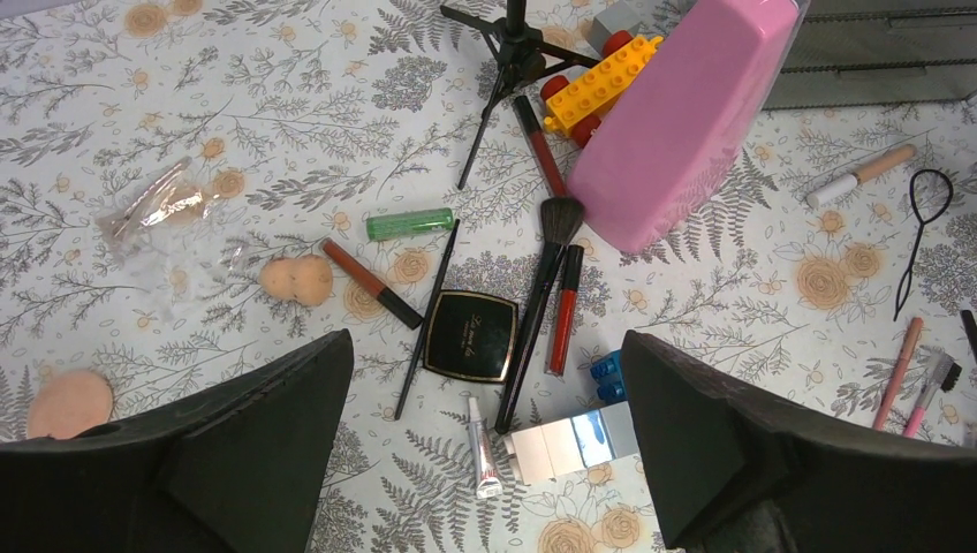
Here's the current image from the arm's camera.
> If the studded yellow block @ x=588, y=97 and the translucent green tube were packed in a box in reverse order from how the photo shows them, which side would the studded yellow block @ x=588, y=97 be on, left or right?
left
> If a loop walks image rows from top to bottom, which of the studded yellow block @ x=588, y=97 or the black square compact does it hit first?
the studded yellow block
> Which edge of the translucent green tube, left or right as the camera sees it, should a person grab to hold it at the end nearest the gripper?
right
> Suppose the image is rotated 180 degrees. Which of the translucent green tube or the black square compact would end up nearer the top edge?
the black square compact
